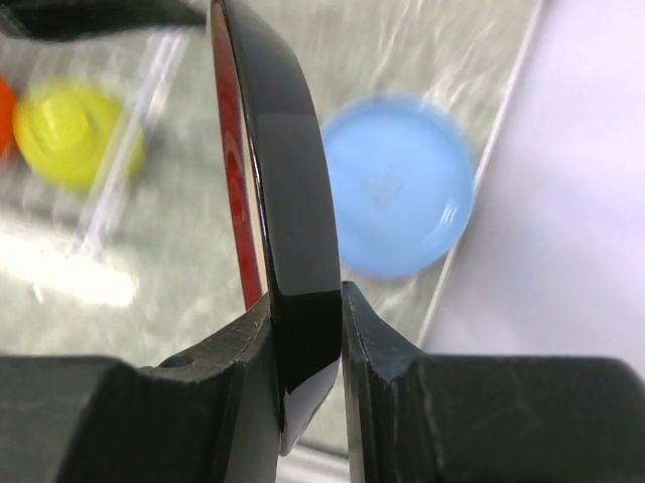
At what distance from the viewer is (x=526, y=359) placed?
0.034 meters

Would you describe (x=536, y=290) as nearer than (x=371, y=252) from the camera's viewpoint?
Yes

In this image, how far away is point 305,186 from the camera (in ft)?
0.361

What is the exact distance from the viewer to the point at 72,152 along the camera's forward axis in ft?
1.151

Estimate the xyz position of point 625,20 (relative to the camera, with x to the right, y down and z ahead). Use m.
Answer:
(0.288, -0.214, 0.383)

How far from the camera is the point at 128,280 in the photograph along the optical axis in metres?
0.433

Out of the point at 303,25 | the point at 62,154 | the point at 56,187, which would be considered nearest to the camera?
the point at 62,154

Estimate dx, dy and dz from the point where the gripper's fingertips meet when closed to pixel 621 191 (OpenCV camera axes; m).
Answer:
(0.242, -0.057, 0.169)

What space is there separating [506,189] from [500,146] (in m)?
0.066

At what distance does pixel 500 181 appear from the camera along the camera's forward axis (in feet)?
1.610

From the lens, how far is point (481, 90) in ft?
1.619

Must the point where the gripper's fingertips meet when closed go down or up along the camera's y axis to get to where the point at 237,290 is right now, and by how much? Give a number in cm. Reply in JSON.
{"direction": "down", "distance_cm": 3.9}

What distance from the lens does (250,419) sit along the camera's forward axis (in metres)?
0.069

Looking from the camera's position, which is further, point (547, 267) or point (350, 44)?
point (350, 44)

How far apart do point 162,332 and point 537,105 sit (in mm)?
513

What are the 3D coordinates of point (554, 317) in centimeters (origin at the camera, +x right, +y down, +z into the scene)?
(19.4, 6.7, 33.9)

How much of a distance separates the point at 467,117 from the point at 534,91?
93 millimetres

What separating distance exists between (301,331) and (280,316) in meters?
0.010

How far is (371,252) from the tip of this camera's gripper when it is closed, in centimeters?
31.4

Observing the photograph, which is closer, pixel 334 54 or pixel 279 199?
pixel 279 199

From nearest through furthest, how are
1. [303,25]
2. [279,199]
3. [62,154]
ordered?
1. [279,199]
2. [62,154]
3. [303,25]

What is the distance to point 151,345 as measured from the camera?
0.438m

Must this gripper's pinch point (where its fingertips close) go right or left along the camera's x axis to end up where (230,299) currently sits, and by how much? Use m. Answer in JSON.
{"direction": "left", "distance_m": 0.108}

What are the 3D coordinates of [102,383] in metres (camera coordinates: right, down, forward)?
(-0.019, 0.012, 0.032)

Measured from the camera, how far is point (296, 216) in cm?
10.8

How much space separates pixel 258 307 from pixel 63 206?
410 millimetres

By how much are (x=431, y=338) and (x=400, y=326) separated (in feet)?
0.148
